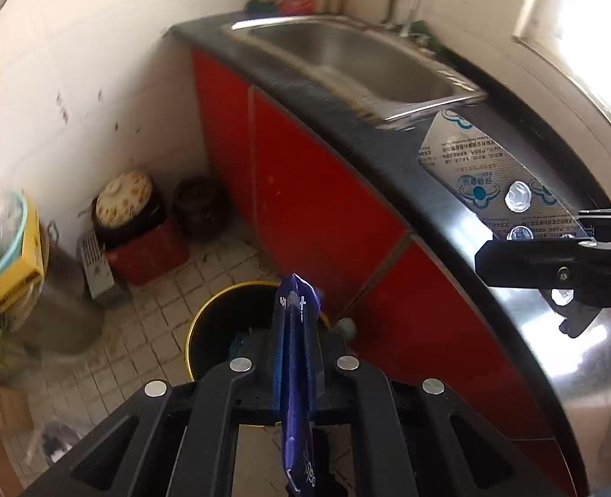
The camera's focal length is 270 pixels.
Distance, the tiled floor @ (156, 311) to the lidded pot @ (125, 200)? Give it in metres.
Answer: ~0.423 m
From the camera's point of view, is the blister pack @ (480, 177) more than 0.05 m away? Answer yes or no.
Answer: yes
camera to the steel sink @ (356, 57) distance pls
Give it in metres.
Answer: ~0.587 m
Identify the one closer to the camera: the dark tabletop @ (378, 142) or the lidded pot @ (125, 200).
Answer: the dark tabletop
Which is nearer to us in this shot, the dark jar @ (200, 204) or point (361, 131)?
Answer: point (361, 131)
